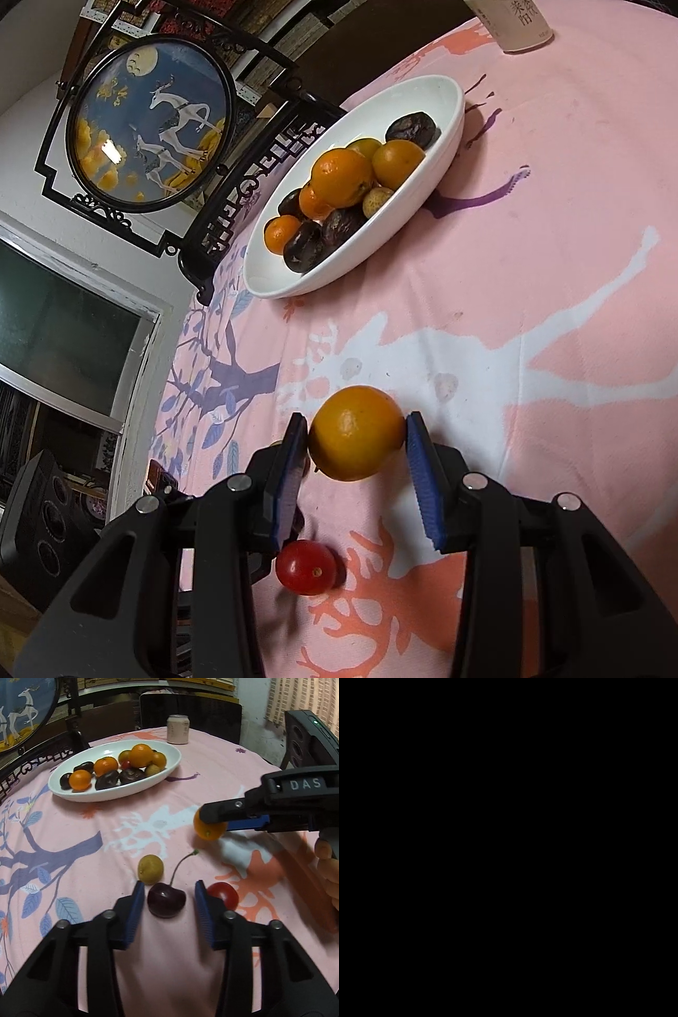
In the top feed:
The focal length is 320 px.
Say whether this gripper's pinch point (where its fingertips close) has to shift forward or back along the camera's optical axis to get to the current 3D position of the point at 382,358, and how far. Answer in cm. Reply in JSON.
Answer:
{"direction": "forward", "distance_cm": 4.0}

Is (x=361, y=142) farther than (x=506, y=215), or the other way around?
(x=361, y=142)

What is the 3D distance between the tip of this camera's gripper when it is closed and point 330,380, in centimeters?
6.6

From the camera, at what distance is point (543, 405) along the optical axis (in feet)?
0.316

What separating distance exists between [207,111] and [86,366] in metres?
1.234

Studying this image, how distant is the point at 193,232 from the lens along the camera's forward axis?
0.508 meters

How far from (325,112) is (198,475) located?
48.2cm

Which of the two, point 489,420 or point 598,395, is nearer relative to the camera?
point 598,395

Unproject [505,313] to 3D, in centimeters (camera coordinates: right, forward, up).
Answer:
(7.0, 12.4, 1.1)

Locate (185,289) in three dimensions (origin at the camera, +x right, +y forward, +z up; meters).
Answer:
(-0.710, 1.355, 0.229)

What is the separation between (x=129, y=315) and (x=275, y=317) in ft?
4.439

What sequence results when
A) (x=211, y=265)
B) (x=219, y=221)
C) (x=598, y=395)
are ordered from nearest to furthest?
(x=598, y=395)
(x=219, y=221)
(x=211, y=265)

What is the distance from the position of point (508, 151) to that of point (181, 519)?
234 millimetres

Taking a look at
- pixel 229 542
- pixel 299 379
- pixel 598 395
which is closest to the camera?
pixel 229 542

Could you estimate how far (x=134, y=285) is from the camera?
47.66 inches

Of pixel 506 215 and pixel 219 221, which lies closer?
pixel 506 215

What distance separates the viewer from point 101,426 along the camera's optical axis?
103.4 cm

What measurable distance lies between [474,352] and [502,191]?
0.094 m

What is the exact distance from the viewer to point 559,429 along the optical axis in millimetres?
88

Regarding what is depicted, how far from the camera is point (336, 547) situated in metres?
0.138

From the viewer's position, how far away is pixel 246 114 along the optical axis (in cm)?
103.3

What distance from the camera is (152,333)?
1.308 metres

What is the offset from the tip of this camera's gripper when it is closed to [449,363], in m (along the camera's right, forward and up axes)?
(0.039, 0.007, 0.026)

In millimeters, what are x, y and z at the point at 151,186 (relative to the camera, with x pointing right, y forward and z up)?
(-314, 421, 250)

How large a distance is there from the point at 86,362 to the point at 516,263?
152.7 cm

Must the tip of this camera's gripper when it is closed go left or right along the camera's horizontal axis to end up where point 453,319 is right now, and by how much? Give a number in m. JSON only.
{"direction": "right", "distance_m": 0.044}

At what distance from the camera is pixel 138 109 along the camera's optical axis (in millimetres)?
324
